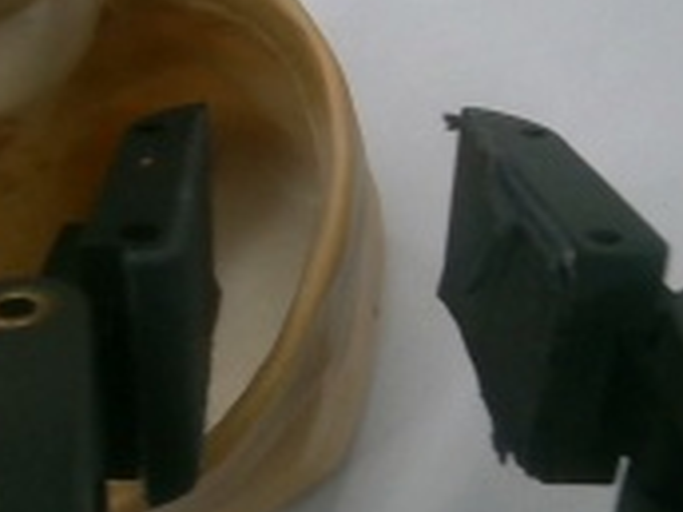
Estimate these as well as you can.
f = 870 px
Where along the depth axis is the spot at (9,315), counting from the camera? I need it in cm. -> 7.8
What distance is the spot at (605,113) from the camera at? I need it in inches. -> 7.2
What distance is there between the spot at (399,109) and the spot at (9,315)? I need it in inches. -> 4.8
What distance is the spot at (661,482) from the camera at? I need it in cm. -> 8.1
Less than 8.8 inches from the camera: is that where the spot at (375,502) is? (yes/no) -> Yes.
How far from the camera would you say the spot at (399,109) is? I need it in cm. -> 18.7
